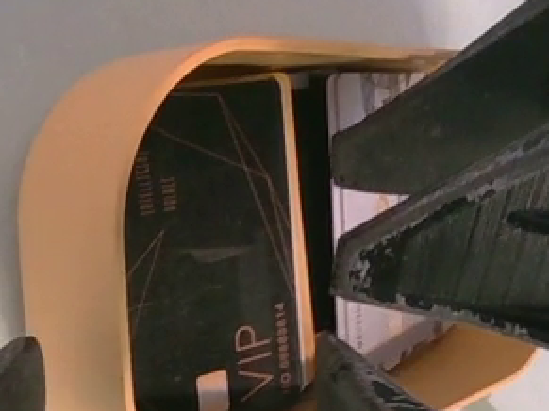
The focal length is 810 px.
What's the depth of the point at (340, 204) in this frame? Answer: 8.8 inches
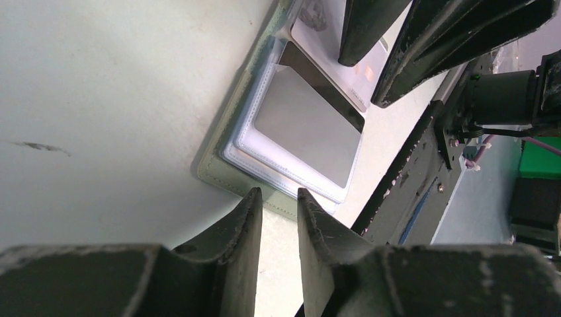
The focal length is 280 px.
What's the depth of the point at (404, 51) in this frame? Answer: 4.9 inches
